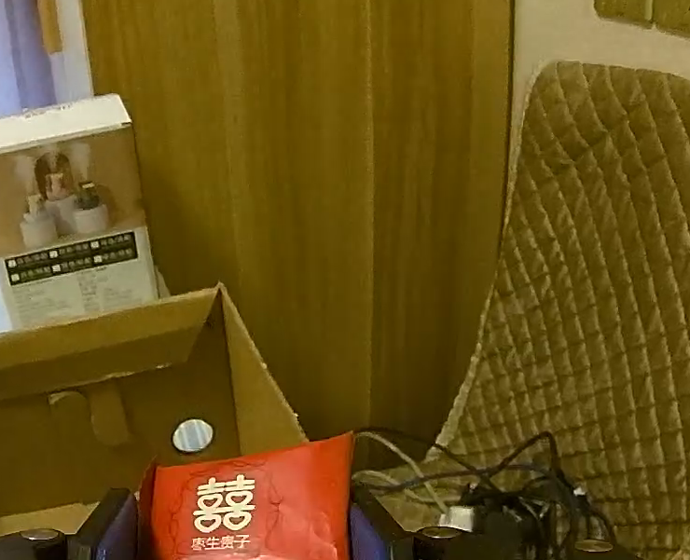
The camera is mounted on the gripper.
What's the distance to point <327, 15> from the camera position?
27.8 in
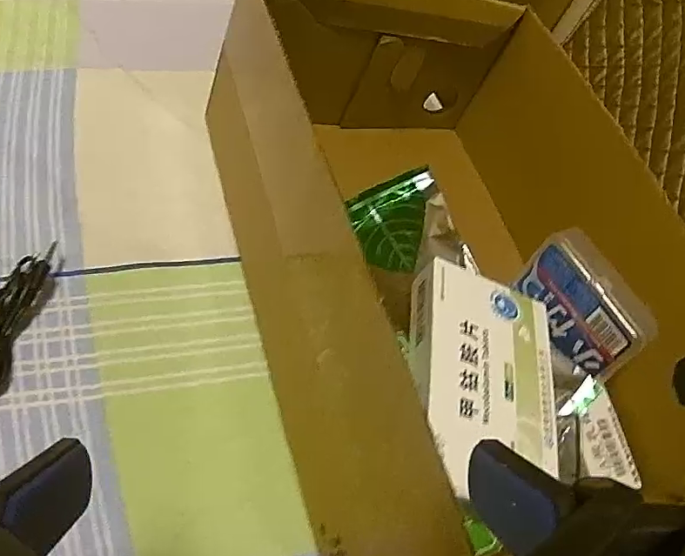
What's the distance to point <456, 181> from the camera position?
19.3 in
